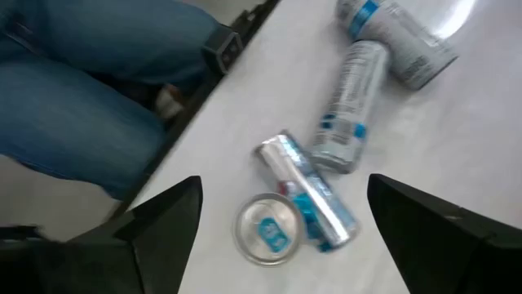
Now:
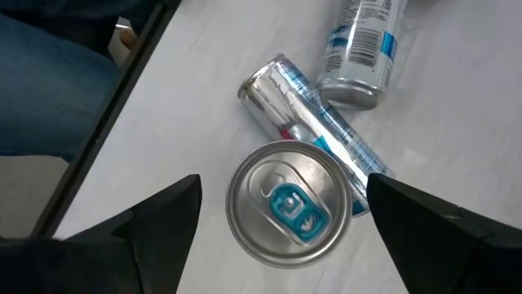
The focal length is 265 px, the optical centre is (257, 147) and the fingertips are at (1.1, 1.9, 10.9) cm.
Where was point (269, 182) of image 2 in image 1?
[259, 216]
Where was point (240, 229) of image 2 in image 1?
[239, 240]
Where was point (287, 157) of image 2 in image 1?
[272, 203]
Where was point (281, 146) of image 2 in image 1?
[268, 196]
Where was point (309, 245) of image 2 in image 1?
[277, 255]
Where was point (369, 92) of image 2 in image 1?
[343, 163]
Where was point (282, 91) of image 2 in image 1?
[282, 156]
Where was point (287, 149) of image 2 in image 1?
[271, 198]
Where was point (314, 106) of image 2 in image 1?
[305, 169]
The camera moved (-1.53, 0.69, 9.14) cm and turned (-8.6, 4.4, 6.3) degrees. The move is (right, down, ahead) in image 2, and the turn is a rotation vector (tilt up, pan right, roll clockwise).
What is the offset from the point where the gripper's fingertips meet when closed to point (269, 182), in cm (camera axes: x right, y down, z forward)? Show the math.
Same point in image 1: (259, 216)
Lens distortion: small
Corrected for the turn = (259, 216) rotated by (8.6, -4.4, -6.3) degrees = (244, 175)
Parallax in x = 244 - 269 = -25 px
Pixels from centre = 244 - 257 = -13 px
Depth = (focal length · move right - pixels from centre · move ahead) / parallax = (265 · (-1.53) - (-13) · 9.14) / (-25) = (-405.45 - (-118.82)) / (-25) = -286.63 / (-25) = 11.5 cm
Right of the camera = (x - centre x) · depth / focal length = (269 - 257) · 11.5 / 265 = 0.5 cm
Down from the camera = (y - centre y) · depth / focal length = (182 - 147) · 11.5 / 265 = 1.5 cm
Offset = (right, down, depth) - fingertips = (0.5, 1.5, 11.5) - (1.1, 1.9, 10.9) = (-0.6, -0.4, 0.6) cm
Between the fingers? maybe
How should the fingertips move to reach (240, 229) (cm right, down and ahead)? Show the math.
Same point in image 1: (239, 240)
Lens distortion: small, but the parallax is too slight for a reliable depth
Depth ≈ 11.4 cm
Right of the camera = (x - centre x) · depth / focal length = (240 - 257) · 11.4 / 265 = -0.7 cm
Down from the camera = (y - centre y) · depth / focal length = (229 - 147) · 11.4 / 265 = 3.5 cm
Offset = (right, down, depth) - fingertips = (-0.7, 3.5, 11.4) - (1.1, 1.9, 10.9) = (-1.8, 1.6, 0.5) cm
Between the fingers? maybe
